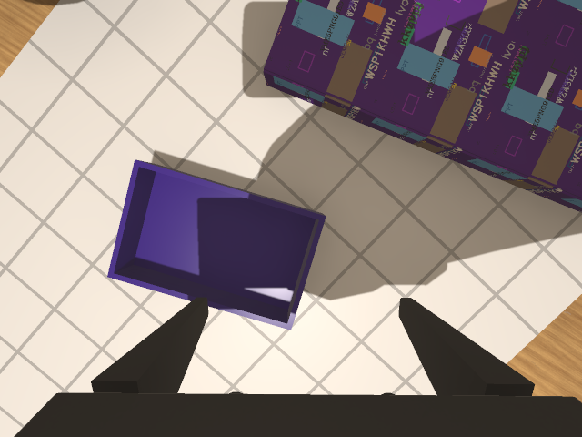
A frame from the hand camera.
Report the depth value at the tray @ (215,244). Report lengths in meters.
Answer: 0.146 meters.
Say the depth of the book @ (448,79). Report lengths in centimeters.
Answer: 12.3 centimeters.
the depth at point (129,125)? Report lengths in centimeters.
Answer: 14.3 centimeters.
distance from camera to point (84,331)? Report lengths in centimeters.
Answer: 15.5 centimeters.
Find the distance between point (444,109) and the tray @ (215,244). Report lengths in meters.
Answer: 0.130 meters.
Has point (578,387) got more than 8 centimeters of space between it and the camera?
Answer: Yes.
